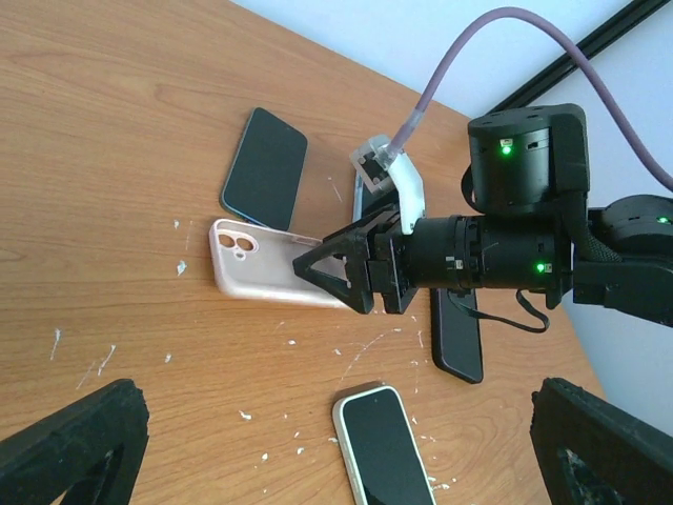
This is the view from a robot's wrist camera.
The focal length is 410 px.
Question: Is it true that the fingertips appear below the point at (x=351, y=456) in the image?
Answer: no

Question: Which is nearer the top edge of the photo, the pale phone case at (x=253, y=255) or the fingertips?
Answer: the pale phone case at (x=253, y=255)

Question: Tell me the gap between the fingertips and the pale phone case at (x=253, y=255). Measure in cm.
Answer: 26.4

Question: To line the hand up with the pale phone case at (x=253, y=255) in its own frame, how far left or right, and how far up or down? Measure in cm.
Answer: 7.1 to the left, 7.5 down

